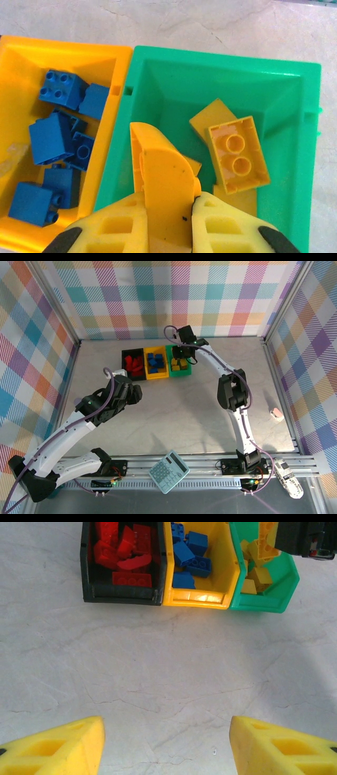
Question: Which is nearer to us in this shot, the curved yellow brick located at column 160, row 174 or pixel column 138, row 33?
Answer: The curved yellow brick located at column 160, row 174

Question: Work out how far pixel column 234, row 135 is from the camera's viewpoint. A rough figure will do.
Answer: Roughly 142 mm

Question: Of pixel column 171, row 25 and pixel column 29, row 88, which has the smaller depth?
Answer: Pixel column 29, row 88

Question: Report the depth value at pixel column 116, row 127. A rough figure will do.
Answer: Roughly 137 mm

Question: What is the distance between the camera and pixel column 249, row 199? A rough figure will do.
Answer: Roughly 155 mm

